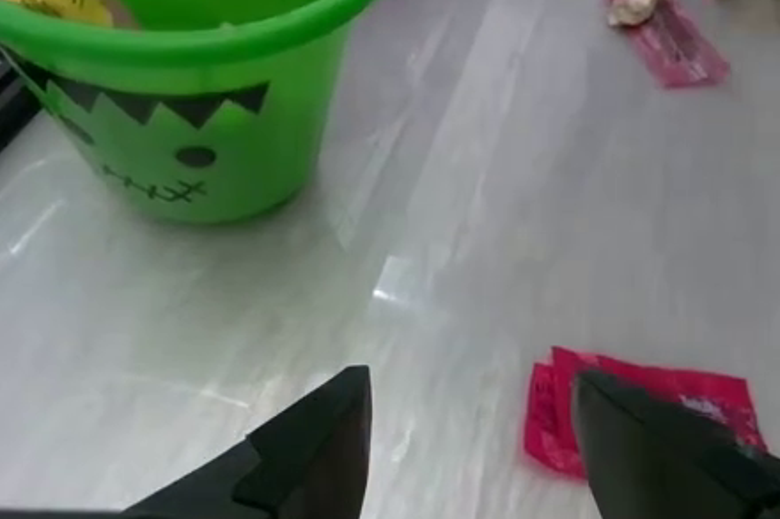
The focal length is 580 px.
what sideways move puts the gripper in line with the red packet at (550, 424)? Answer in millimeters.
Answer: right 48 mm
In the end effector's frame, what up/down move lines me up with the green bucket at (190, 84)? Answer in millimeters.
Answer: up 58 mm
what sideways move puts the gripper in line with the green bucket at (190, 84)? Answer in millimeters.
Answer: left 87 mm
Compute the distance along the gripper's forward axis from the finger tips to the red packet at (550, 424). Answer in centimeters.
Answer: ~13.5 cm
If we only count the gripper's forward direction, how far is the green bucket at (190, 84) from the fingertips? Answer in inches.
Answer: ~4.1 in
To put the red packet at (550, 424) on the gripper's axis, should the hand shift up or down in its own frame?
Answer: down
